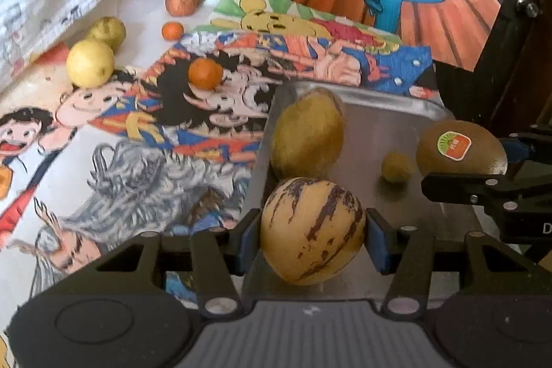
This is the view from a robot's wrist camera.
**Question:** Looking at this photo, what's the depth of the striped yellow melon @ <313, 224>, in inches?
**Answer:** 4.8 inches.

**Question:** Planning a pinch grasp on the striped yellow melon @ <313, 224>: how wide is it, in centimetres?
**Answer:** 4.5 centimetres.

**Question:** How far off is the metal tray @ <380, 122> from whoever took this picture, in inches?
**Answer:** 12.8 inches.

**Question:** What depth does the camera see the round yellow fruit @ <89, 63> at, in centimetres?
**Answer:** 25.2 centimetres.

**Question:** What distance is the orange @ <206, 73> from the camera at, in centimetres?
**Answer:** 30.3 centimetres.

